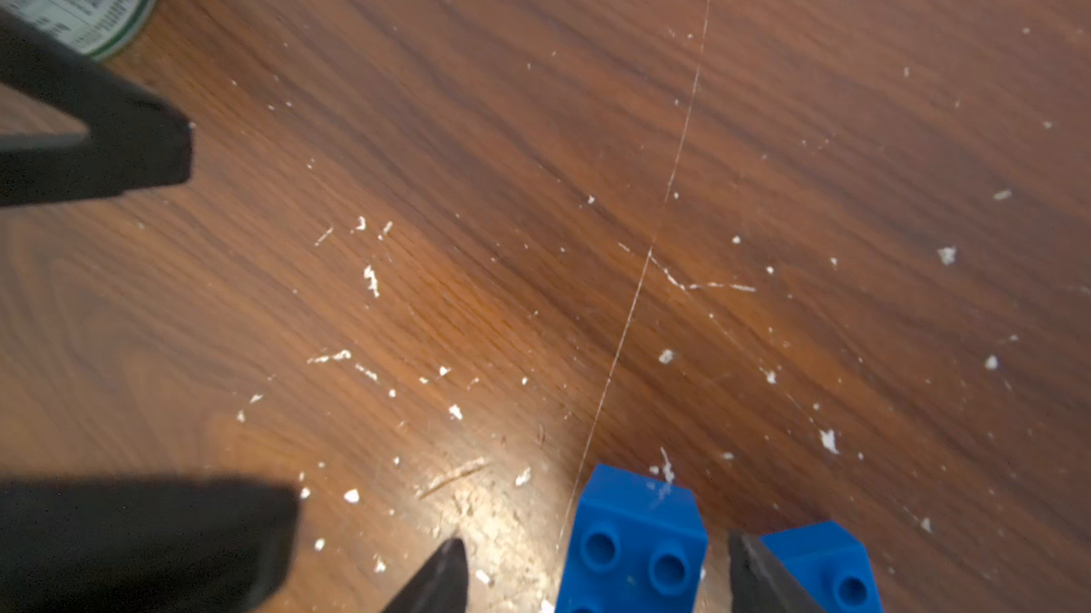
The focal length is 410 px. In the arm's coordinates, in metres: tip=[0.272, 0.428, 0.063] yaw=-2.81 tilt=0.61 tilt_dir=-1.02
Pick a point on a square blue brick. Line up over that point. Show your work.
Square blue brick: at (633, 569)
Where the gripper would land: (587, 563)
Offset right in the image: about 0.010 m
Offset up in the image: about 0.000 m
Image right, in the arm's axes = (cos(yaw), sin(yaw)) = (cos(-2.81), sin(-2.81)) = (-0.946, -0.326)
Image up, in the arm's axes = (-sin(yaw), cos(yaw)) = (0.326, -0.946)
Move = offset right * image right + offset up * image up = 0.010 * (-0.946, -0.326) + 0.000 * (0.326, -0.946) = (-0.009, -0.003) m
Target = tip + move = (0.272, 0.428) + (-0.009, -0.003) = (0.263, 0.425) m
Distance to move = sqrt((-0.009)^2 + (-0.003)^2) = 0.009 m
Already lined up (within 0.02 m)? 0.009 < 0.02, so yes
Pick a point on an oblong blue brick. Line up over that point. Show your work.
Oblong blue brick: at (846, 583)
Where the gripper would land: (587, 563)
Offset right in the image: about 0.065 m
Offset up in the image: about -0.009 m
Image right, in the arm's axes = (cos(yaw), sin(yaw)) = (cos(-2.81), sin(-2.81)) = (-0.946, -0.326)
Image up, in the arm's axes = (-sin(yaw), cos(yaw)) = (0.326, -0.946)
Move = offset right * image right + offset up * image up = 0.065 * (-0.946, -0.326) + (-0.009) * (0.326, -0.946) = (-0.064, -0.013) m
Target = tip + move = (0.272, 0.428) + (-0.064, -0.013) = (0.208, 0.415) m
Distance to move = sqrt((-0.064)^2 + (-0.013)^2) = 0.065 m
Already lined up (within 0.02 m)? 0.065 >= 0.02, so no
